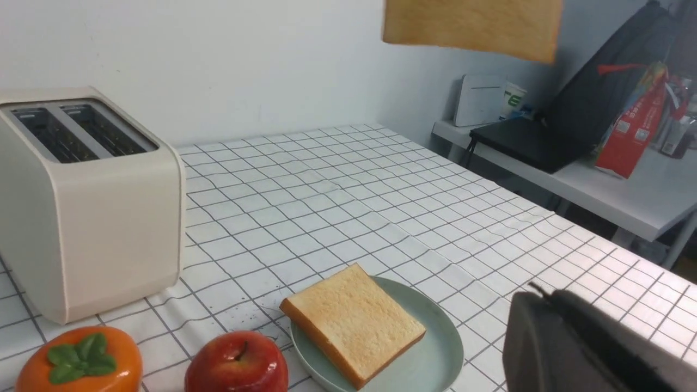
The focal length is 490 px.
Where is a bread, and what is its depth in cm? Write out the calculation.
Location: (347, 314)
Opposite edges: (318, 282), (392, 360)
Size in pixels = sqrt((392 - 318)^2 + (360 - 282)^2) = 108 px
Real size ≈ 11.1 cm
Distance from the camera = focal length * real size / size in pixels = 490 * 11.1 / 108 = 50.4 cm
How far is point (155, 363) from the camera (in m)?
0.437
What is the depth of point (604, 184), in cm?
119.9
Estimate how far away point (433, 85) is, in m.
1.254
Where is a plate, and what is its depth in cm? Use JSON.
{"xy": [425, 369], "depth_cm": 50.0}
